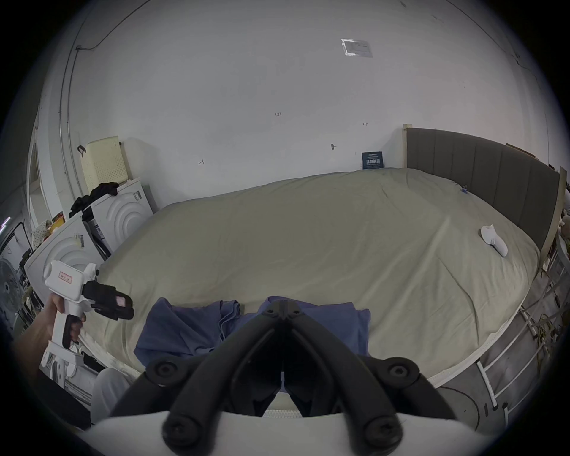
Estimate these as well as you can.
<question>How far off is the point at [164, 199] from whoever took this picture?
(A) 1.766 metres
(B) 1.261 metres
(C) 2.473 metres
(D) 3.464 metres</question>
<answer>B</answer>
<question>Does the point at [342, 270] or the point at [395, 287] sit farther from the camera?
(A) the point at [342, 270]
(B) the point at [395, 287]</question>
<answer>A</answer>
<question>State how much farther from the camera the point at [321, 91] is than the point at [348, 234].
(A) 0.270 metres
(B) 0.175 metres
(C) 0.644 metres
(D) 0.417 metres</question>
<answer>D</answer>
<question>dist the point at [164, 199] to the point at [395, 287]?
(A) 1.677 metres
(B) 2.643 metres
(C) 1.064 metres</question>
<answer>A</answer>
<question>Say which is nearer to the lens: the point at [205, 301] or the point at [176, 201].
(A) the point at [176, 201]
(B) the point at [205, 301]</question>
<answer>B</answer>
